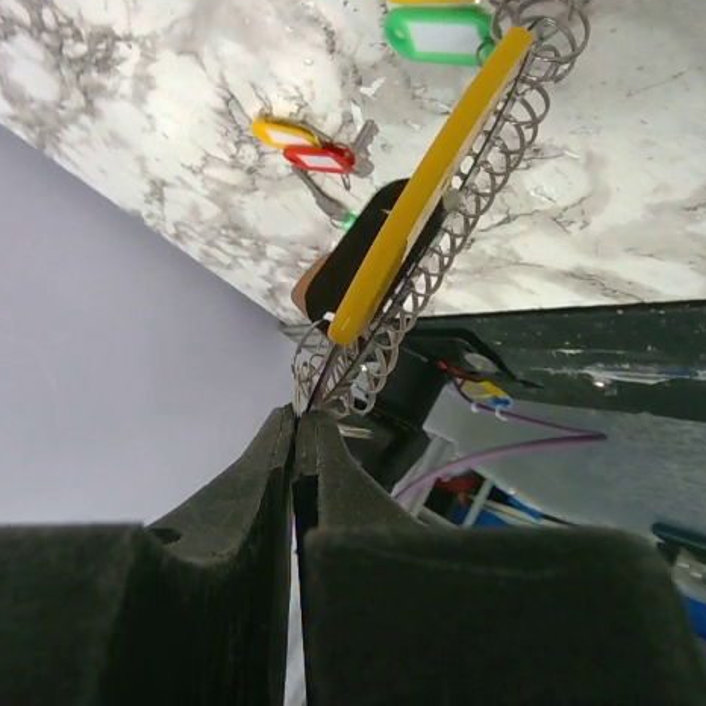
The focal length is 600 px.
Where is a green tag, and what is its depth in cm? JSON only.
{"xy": [440, 35], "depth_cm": 22.1}
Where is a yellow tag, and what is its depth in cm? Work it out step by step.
Position in the image: (432, 176)
Edge pixels: (335, 342), (520, 30)
Apparent span = sqrt((520 - 335)**2 + (342 - 30)**2) = 363 px
True span ~ 8.4 cm
Distance = focal length * true span / apparent span = 600 * 8.4 / 363 = 13.9 cm
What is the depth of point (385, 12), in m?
0.225
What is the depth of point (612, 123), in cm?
21.7
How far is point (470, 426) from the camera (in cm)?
75.7
